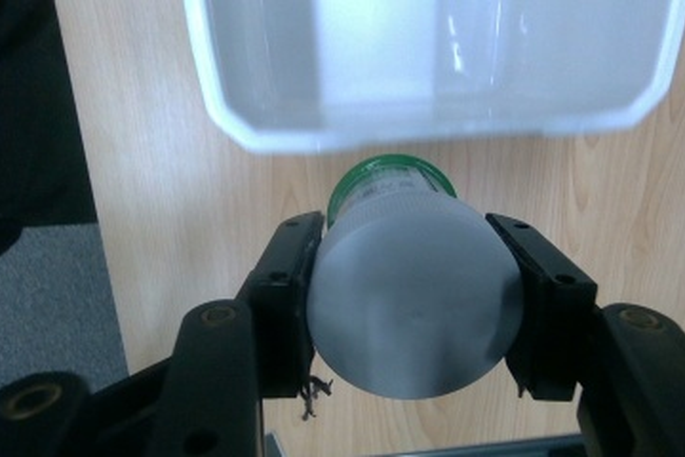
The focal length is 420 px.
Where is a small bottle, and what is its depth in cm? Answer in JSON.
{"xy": [415, 298], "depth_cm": 7.6}
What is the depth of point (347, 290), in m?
0.077
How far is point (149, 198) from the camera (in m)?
0.271
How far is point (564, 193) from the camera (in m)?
0.315
